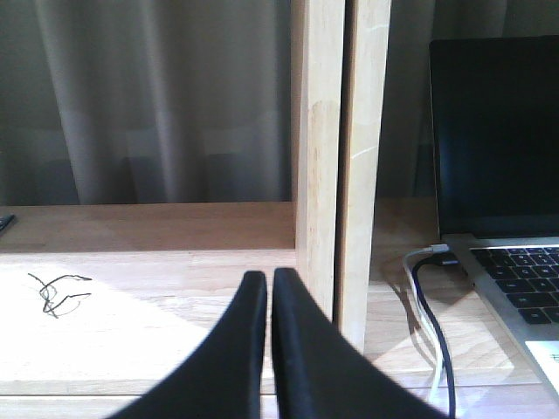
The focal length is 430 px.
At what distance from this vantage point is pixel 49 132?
64.4 cm

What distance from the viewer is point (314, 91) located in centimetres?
23.1

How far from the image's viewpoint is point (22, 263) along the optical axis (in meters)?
0.46

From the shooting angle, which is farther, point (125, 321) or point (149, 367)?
point (125, 321)

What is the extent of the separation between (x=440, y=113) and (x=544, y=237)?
0.17 metres

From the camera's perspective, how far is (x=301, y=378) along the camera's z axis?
67mm

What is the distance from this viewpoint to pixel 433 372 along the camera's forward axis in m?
0.31

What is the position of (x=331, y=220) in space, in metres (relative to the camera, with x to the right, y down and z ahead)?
(0.038, 0.018, 0.264)

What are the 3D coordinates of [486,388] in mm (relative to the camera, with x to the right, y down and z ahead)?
(158, 142, 316)

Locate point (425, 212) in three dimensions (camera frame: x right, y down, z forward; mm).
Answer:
(198, 27, 549)

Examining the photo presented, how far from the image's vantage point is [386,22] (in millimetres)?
224

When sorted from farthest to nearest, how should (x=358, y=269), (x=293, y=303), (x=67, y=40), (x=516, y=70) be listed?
(x=67, y=40) > (x=516, y=70) > (x=358, y=269) > (x=293, y=303)

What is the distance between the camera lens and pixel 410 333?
35.0 cm

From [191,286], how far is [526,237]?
0.35 m

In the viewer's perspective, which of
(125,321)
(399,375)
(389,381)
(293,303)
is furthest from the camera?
(125,321)

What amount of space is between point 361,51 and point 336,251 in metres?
0.13

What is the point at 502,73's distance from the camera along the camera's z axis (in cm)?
47.1

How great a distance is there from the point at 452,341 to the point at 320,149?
205 millimetres

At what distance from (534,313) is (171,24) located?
1.681 feet

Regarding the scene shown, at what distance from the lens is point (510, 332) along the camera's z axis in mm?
330

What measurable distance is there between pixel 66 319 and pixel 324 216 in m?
0.25

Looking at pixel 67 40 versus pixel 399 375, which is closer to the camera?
pixel 399 375

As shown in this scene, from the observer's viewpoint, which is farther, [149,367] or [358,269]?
[149,367]
